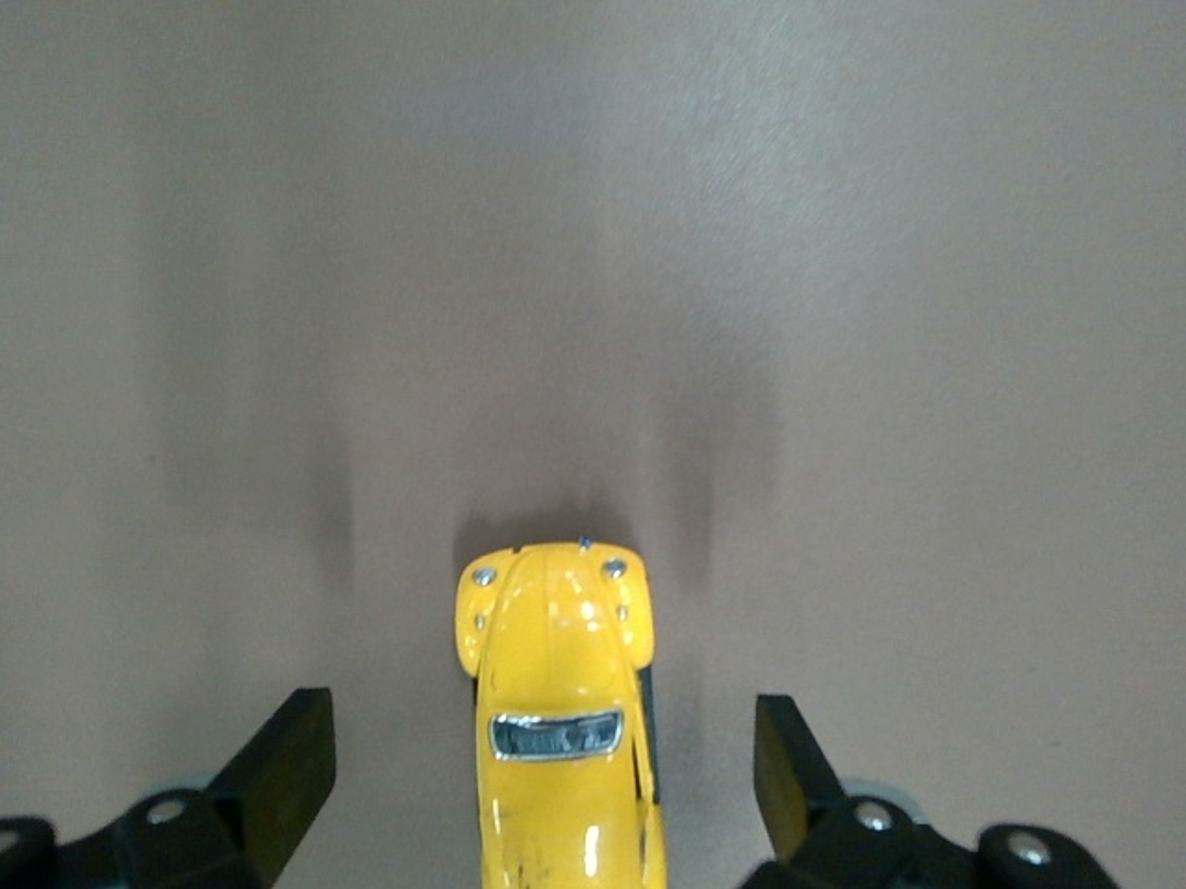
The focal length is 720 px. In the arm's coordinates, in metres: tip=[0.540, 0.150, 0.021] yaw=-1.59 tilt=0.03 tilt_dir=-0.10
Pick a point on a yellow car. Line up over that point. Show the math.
Yellow car: at (556, 723)
Spot straight below the gripper: (550, 708)
Error right in the image ≈ 0.003 m
Error up in the image ≈ 0.003 m
Image right, in the arm's axes = (cos(yaw), sin(yaw)) = (cos(-1.59), sin(-1.59)) = (-0.019, -1.000)
Image up, in the arm's axes = (-sin(yaw), cos(yaw)) = (1.000, -0.019)
Move = error right × image right + error up × image up = 0.003 × (-0.019, -1.000) + 0.003 × (1.000, -0.019) = (0.003, -0.003) m
Target = tip + move = (0.540, 0.150) + (0.003, -0.003) = (0.543, 0.147) m
Length of the move = √(0.003² + (-0.003)²) = 0.004 m
Lined up before the move (within 0.02 m)? 0.004 < 0.02, so yes
